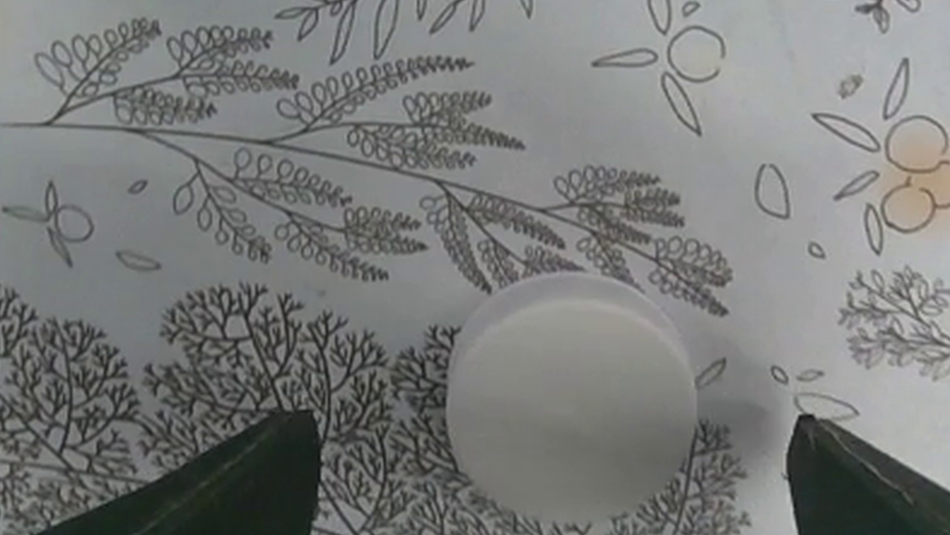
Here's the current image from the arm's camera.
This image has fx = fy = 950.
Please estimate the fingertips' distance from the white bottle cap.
0.007m
